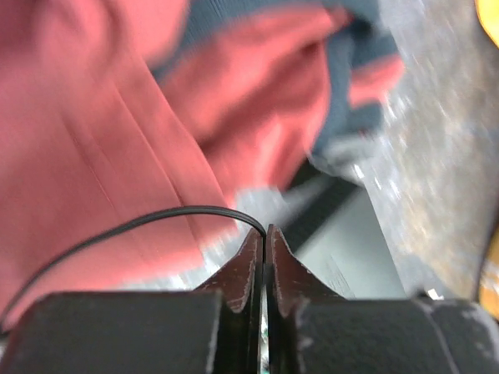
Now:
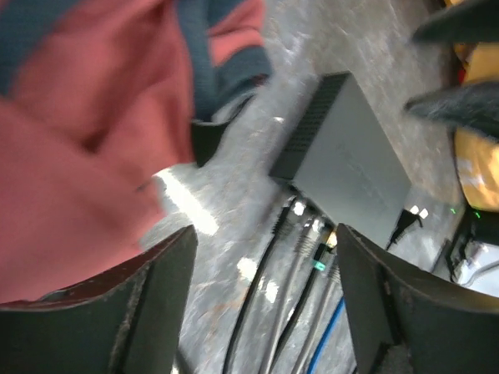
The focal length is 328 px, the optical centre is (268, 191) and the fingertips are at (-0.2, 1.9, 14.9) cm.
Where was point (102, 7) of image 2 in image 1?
[270, 25]
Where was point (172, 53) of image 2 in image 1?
[316, 88]
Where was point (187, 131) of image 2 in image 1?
[296, 162]
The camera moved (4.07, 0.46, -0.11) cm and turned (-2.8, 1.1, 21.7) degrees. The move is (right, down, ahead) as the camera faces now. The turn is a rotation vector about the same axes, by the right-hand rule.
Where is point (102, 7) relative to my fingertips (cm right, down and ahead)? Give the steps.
Same point in image 1: (270, 25)
Lens distortion: small
With the camera's turn undone = (270, 25) rotated by (2.8, -1.1, -21.7) degrees = (198, 17)
Parallax in x = 198 − 102 = 96 px
Pixels from centre = 198 − 268 = -70 px
Depth = (focal length × move right − pixels from centre × move ahead) / parallax = (328 × 4.07 − (-70) × (-0.11)) / 96 = (1334.96 − 7.7) / 96 = 1327.26 / 96 = 13.8 cm
Right of the camera = (x − centre x) × depth / focal length = (102 − 268) × 13.8 / 328 = -7.0 cm
Down from the camera = (y − centre y) × depth / focal length = (7 − 191) × 13.8 / 328 = -7.7 cm
Offset = (right, down, depth) − fingertips = (-7.0, -7.7, 13.8) − (-0.2, 1.9, 14.9) = (-6.8, -9.6, -1.1) cm
Between the fingers? no
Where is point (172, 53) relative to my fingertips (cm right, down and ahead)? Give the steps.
Same point in image 1: (316, 88)
Lens distortion: small
With the camera's turn undone = (316, 88) rotated by (2.8, -1.1, -21.7) degrees = (265, 61)
Parallax in x = 265 − 172 = 93 px
Pixels from centre = 265 − 268 = -3 px
Depth = (focal length × move right − pixels from centre × move ahead) / parallax = (328 × 4.07 − (-3) × (-0.11)) / 93 = (1334.96 − 0.33) / 93 = 1334.63 / 93 = 14.4 cm
Right of the camera = (x − centre x) × depth / focal length = (172 − 268) × 14.4 / 328 = -4.2 cm
Down from the camera = (y − centre y) × depth / focal length = (53 − 191) × 14.4 / 328 = -6.1 cm
Offset = (right, down, depth) − fingertips = (-4.2, -6.1, 14.4) − (-0.2, 1.9, 14.9) = (-4.0, -8.0, -0.5) cm
Between the fingers? no
